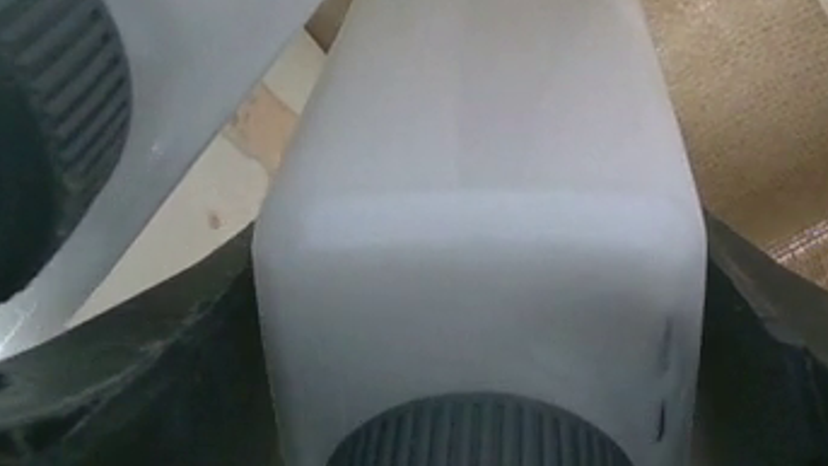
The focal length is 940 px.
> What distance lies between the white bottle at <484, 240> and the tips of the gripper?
Something like 2.4 in.
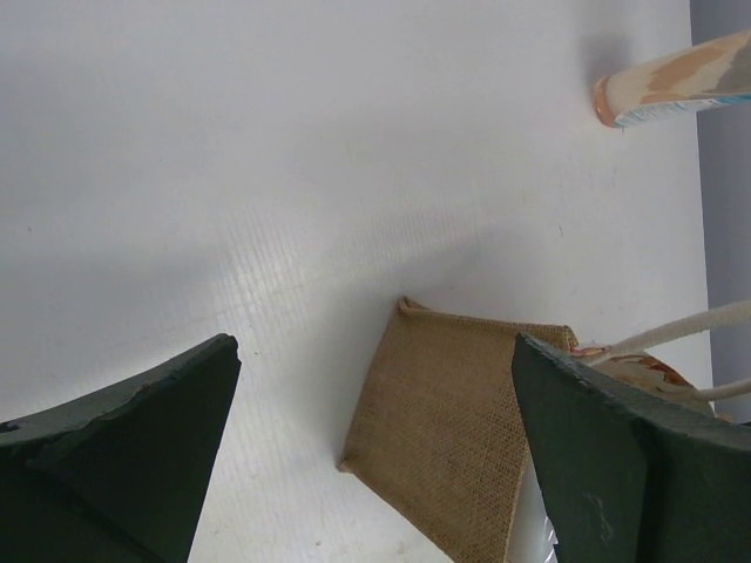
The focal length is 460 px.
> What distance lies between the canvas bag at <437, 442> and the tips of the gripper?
Something like 5.9 in.
